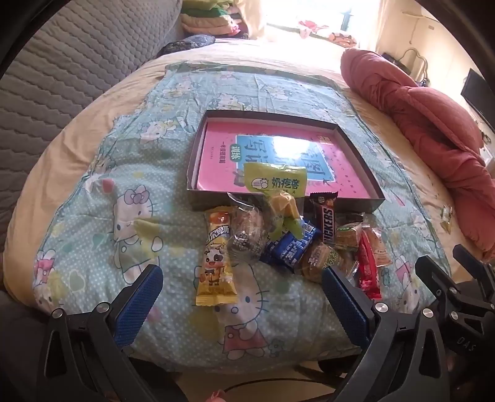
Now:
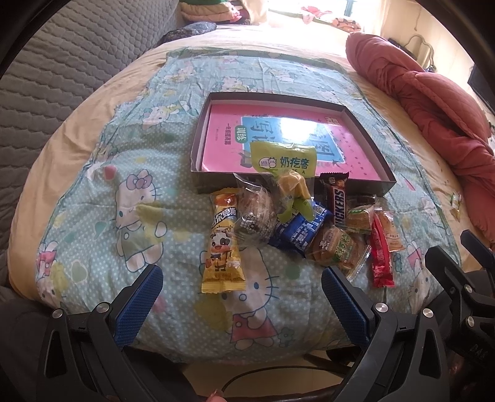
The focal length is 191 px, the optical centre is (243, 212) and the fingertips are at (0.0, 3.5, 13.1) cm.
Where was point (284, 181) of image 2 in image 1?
[275, 201]
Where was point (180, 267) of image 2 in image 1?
[175, 281]
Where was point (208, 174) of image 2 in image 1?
[203, 192]
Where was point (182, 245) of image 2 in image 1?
[177, 260]
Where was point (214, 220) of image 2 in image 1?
[208, 237]
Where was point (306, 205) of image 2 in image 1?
[295, 224]
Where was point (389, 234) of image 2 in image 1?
[377, 249]
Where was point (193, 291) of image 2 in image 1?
[187, 303]
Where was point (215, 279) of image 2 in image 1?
[209, 292]
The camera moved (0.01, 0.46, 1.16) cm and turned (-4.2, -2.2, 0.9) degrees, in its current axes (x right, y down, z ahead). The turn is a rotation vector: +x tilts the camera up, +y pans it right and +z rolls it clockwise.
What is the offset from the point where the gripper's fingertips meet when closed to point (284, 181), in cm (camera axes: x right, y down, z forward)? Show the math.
Same point in image 1: (275, 201)
Lens distortion: small
With the camera's turn undone = (275, 201) rotated by (4.2, 2.2, -0.9) degrees = (283, 186)
Parallax in y = 186 - 181 = 5 px, too small to triangulate
Depth by eye ≈ 18.8 cm
Right of the camera = (x - centre x) × depth / focal length = (284 - 243) × 18.8 / 191 = 4.0 cm
Down from the camera = (y - centre y) × depth / focal length = (181 - 212) × 18.8 / 191 = -3.1 cm
From the fingertips = (right, down, depth) - fingertips = (4.0, -3.1, 18.8) - (0.0, 3.5, 13.1) = (4.0, -6.6, 5.7) cm
Between the fingers? no
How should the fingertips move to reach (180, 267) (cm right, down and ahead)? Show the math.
Same point in image 1: (175, 281)
Lens distortion: small
With the camera's turn undone = (175, 281) rotated by (4.2, 2.2, -0.9) degrees = (186, 266)
Parallax in x = 186 - 180 = 6 px, too small to triangulate
Depth by eye ≈ 18.0 cm
Right of the camera ≈ -6.4 cm
Down from the camera ≈ 5.6 cm
From the fingertips = (right, down, depth) - fingertips = (-6.4, 5.6, 18.0) - (0.0, 3.5, 13.1) = (-6.4, 2.1, 4.9) cm
Between the fingers? no
